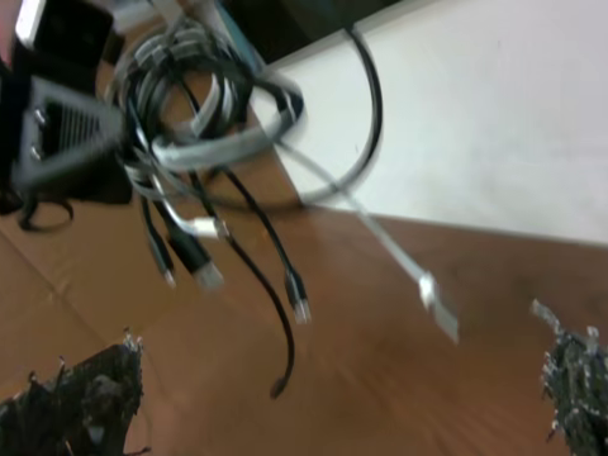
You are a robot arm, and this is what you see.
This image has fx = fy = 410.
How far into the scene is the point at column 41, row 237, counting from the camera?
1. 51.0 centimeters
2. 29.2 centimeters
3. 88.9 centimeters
3
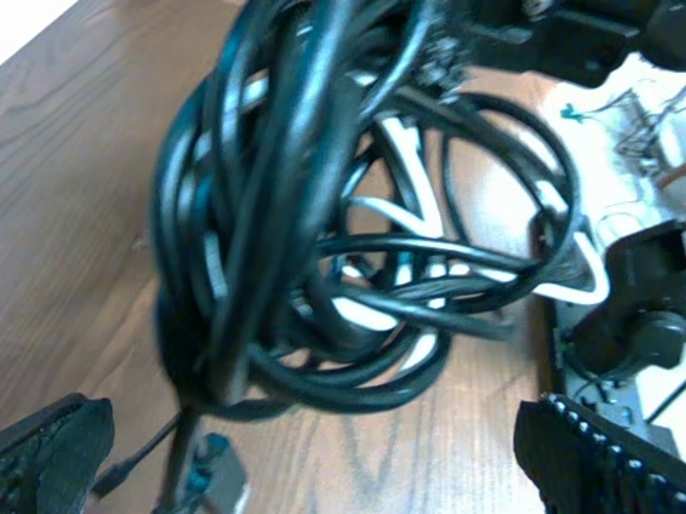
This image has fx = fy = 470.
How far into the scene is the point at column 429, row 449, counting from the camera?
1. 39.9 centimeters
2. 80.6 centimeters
1
